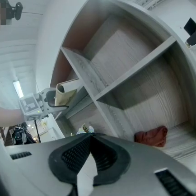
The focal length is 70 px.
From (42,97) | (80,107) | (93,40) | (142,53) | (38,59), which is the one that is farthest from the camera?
(38,59)

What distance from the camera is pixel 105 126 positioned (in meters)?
0.405

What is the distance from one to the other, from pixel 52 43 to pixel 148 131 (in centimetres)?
104.9

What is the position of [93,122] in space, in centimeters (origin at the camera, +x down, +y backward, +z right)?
(17.0, -46.0, -3.2)

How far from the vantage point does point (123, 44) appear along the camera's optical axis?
0.741 feet

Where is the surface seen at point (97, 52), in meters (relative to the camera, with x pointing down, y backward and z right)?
(-0.223, -0.297, 0.003)

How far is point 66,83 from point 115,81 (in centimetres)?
17.5

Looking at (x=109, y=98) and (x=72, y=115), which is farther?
(x=72, y=115)

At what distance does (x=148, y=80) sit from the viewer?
0.222 m

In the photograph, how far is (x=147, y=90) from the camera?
0.770ft

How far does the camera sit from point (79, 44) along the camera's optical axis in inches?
11.32

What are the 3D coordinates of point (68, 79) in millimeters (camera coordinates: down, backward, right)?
(-148, -489, -232)

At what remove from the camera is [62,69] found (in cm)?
37.6

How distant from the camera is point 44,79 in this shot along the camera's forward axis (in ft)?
2.941

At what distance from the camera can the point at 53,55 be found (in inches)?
22.43

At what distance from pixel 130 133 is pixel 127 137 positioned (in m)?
0.036

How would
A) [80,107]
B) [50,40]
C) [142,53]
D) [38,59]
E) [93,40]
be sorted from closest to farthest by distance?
[142,53] < [93,40] < [80,107] < [50,40] < [38,59]

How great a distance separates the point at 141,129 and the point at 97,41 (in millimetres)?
471

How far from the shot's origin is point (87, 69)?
0.272 metres

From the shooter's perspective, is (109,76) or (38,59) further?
(38,59)

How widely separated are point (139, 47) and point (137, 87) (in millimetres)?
152

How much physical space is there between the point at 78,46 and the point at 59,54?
0.103 metres

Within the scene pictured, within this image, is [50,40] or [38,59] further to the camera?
[38,59]
